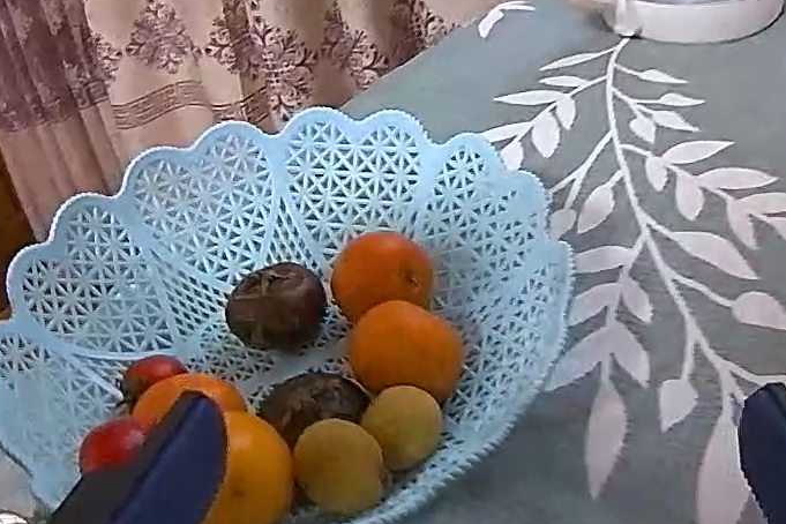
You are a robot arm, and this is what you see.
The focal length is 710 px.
Prompt: Let me know whether the dark brown fruit @ [274, 311] exceeds 9 centimeters in width.
Response: nope

Prompt: How much distance separates the camera from the pale blue lattice basket @ [133, 274]? (Unit: cm) Just the number.
Response: 28.2

Prompt: Checking: how far is the dark brown fruit @ [274, 311] from the pale blue lattice basket @ [133, 274]? (Unit: cm) Just the number.
Response: 7.7

